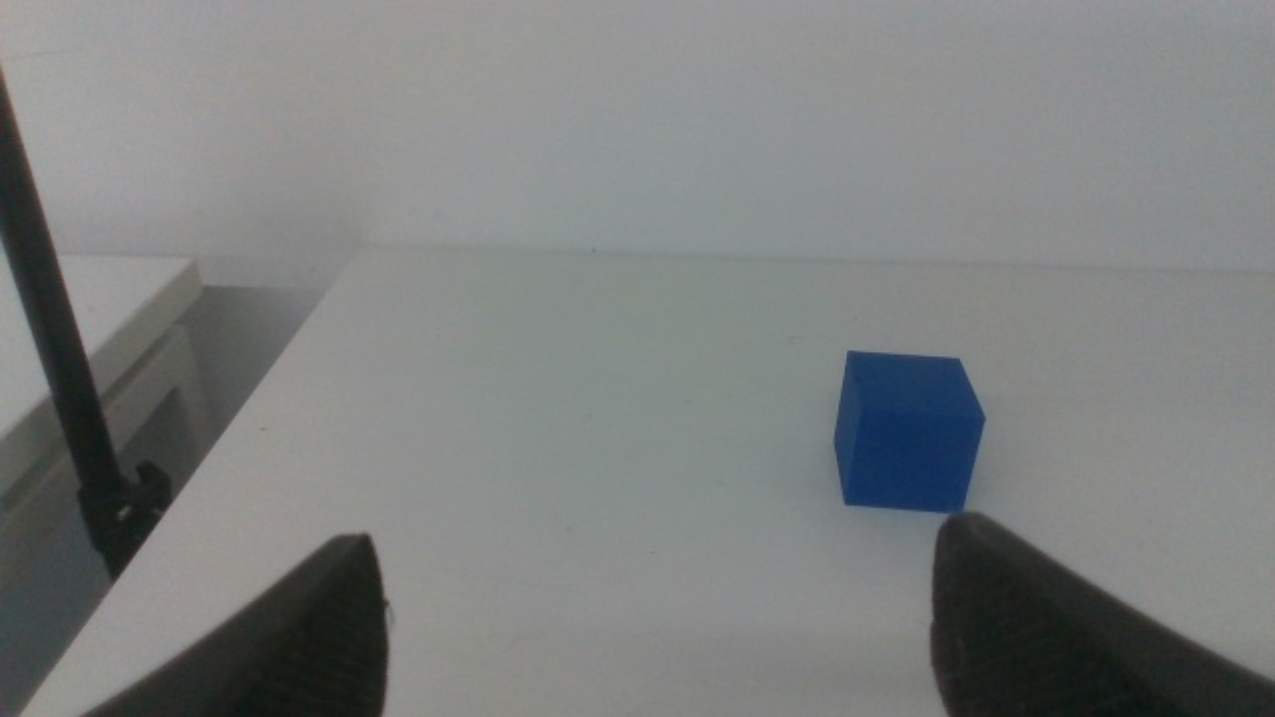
[INFO] estimated width of the blue cube: 2.5 inches
[INFO] the blue cube camera depth: 14.4 inches
[INFO] the dark stand pole camera distance: 15.6 inches
